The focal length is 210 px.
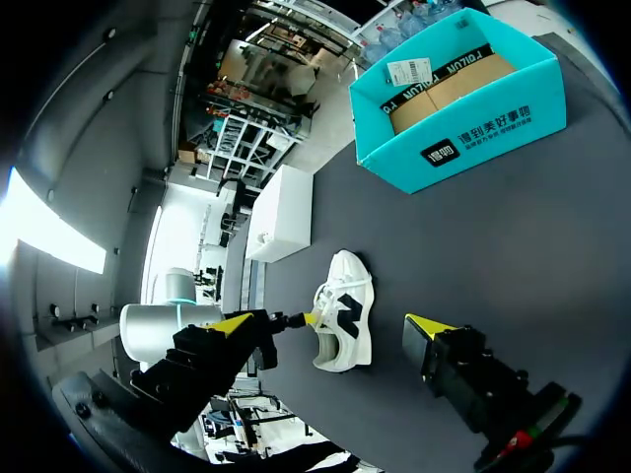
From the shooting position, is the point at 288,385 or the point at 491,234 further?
the point at 288,385

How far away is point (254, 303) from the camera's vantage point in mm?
1214

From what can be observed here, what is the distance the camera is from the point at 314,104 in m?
3.337

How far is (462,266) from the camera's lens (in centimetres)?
30.1

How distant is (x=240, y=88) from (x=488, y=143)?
12.112ft

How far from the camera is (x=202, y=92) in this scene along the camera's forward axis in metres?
2.054

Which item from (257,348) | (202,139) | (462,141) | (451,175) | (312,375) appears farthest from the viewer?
(202,139)

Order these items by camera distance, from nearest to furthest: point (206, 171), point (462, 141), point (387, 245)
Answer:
point (462, 141) → point (387, 245) → point (206, 171)

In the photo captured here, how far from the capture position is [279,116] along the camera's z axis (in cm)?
292.9

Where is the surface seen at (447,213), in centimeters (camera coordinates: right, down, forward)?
(21.9, -5.5, 34.3)

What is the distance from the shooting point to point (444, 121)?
223mm

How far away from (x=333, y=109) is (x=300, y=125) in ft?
2.400

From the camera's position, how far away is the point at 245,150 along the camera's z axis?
3.850 m

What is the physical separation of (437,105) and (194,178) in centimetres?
515.8

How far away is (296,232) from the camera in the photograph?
705mm

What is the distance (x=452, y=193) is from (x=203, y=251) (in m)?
4.179

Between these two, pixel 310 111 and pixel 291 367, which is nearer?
pixel 291 367

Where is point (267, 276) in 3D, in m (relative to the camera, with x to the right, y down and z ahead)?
(-0.331, 0.178, 1.047)

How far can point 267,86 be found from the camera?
360.2 centimetres

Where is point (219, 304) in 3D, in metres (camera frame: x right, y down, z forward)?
(-2.141, 1.185, 3.461)

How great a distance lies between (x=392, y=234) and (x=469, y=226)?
0.178m

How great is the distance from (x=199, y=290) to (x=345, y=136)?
3.787m

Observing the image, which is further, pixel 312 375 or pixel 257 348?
pixel 312 375
